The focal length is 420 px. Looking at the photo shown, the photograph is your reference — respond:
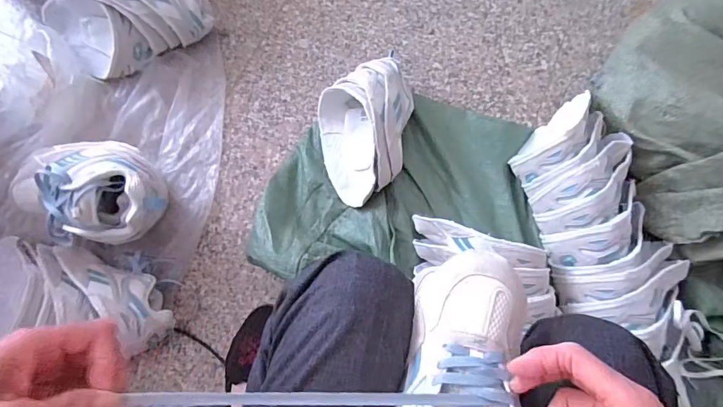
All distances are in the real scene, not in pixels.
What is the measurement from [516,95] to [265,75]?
535 mm

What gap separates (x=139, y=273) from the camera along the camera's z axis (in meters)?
0.708

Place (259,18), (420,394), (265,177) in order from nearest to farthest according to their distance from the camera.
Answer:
1. (420,394)
2. (265,177)
3. (259,18)

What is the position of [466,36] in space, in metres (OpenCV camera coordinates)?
(0.231, -0.368, 0.929)

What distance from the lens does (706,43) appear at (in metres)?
0.701

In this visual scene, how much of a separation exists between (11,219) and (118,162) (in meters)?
0.324

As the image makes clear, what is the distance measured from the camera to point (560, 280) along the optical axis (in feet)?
2.315

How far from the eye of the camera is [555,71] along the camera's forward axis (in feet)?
2.950

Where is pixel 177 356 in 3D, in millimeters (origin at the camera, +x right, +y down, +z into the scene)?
(-317, 265, 738)

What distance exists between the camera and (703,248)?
709mm

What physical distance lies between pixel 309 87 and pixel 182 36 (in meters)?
0.272

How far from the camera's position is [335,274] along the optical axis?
388mm

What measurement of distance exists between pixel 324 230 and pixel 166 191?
0.321 meters

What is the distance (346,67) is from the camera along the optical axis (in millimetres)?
914

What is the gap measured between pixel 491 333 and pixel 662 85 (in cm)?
63.2

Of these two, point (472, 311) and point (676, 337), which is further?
point (676, 337)

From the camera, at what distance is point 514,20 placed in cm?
93.9

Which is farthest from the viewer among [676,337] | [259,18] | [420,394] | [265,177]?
[259,18]

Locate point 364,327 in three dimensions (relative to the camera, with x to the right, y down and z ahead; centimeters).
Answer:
(0.3, 10.2, 35.2)

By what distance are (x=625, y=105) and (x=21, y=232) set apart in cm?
111.4

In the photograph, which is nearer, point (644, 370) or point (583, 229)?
point (644, 370)

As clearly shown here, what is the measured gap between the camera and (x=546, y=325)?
1.280ft
